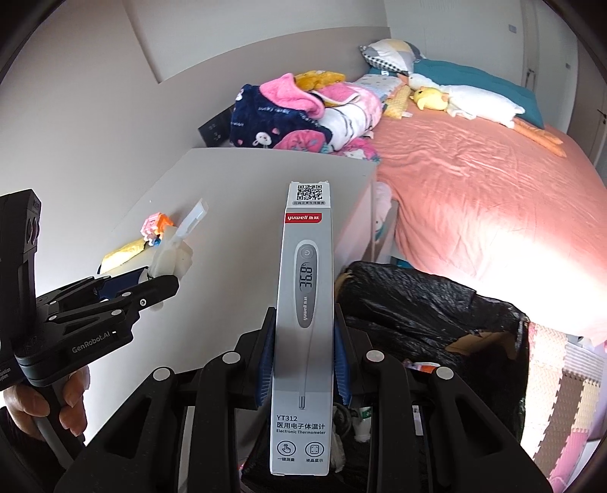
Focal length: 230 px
Is the thermometer box near (305, 303) or the pink bed near (474, 182) the nearer one?

the thermometer box

Distance, the pink bed near (474, 182) to the thermometer box near (305, 303)? Use centimetres.

approx. 84.9 centimetres

Is the separation between the black trash bag near (436, 303) and the camera under 66 centimetres? (Y/N)

Y

For this photo, is point (292, 430) or point (485, 156) closer to the camera?

point (292, 430)

quick q: point (478, 226) farther from cam than point (398, 326)? (Y/N)

Y

What distance separates point (134, 180) from the camera? Use centimetres.

approx. 42.9 centimetres

